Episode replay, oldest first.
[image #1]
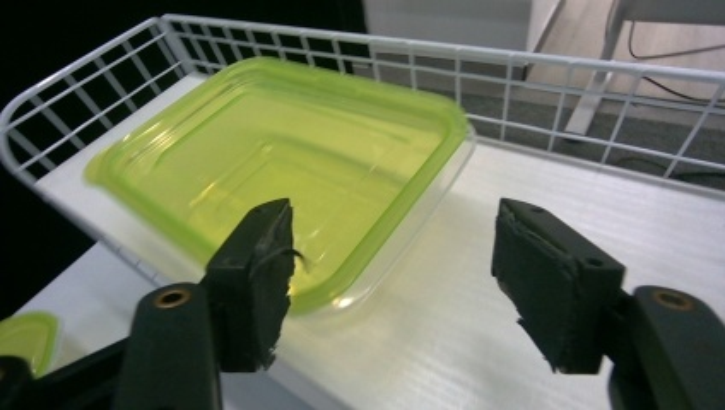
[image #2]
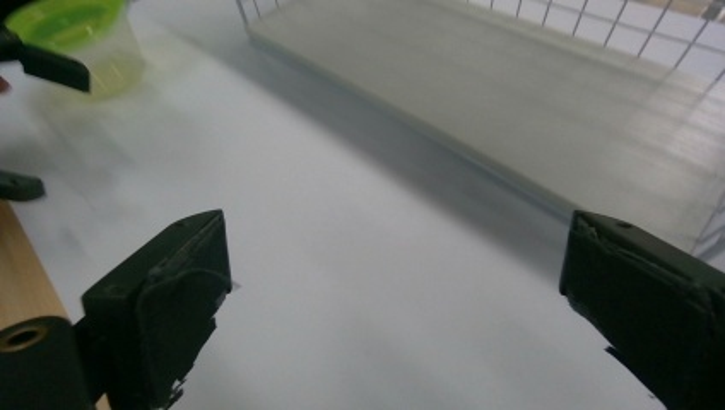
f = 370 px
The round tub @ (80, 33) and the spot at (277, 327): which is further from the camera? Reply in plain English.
I'd go with the round tub @ (80, 33).
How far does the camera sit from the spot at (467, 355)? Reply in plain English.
I'd estimate 18.8 centimeters.
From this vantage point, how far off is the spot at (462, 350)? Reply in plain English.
The spot at (462, 350) sits about 19.0 centimeters away.
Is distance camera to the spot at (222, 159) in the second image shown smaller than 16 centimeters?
no
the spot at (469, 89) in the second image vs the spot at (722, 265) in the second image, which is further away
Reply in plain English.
the spot at (469, 89) in the second image
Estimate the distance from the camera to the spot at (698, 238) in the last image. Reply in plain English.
Close to 19.2 centimeters.
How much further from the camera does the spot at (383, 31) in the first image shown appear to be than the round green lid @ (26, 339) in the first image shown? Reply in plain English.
The spot at (383, 31) in the first image shown is farther by 140.4 centimeters.
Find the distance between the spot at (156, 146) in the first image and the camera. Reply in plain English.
It's 18.7 centimeters away.
